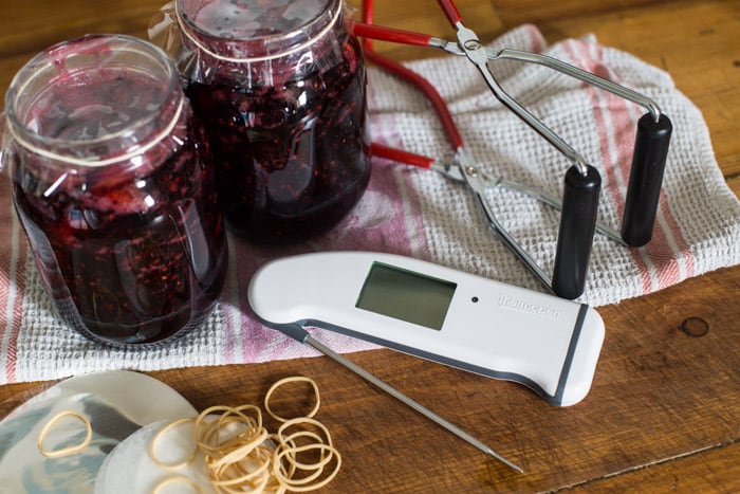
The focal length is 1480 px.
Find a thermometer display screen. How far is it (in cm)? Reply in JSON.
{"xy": [406, 295], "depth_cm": 65.2}
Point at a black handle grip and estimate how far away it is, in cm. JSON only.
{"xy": [646, 179], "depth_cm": 64.3}
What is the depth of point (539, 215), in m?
0.701
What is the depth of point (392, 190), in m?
0.721
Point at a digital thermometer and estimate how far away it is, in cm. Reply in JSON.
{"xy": [436, 315], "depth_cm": 64.4}
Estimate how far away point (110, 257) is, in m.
0.600
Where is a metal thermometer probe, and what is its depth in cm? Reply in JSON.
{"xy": [390, 390], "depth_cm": 63.3}
